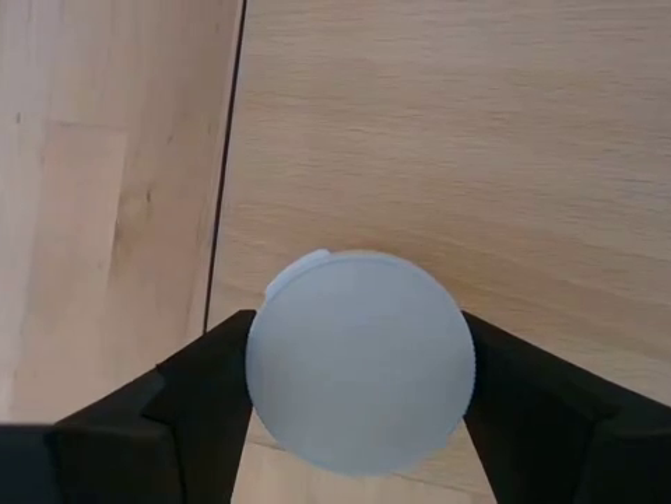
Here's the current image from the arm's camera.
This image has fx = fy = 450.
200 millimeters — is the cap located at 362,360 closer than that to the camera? Yes.
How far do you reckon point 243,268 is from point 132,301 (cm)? 9.2 centimeters.
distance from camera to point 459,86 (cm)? 14.7 centimeters.
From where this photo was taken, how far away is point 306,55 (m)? 0.155 meters.
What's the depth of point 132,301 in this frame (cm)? 21.9 centimeters.
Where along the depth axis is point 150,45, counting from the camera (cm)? 21.5 centimeters.
